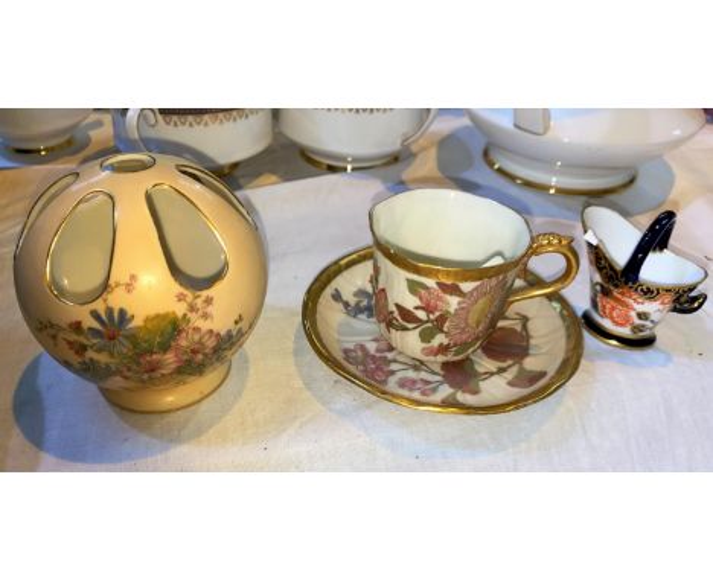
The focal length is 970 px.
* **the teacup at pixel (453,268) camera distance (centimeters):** 39.7
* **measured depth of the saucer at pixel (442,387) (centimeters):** 41.4
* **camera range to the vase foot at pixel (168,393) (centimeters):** 40.1
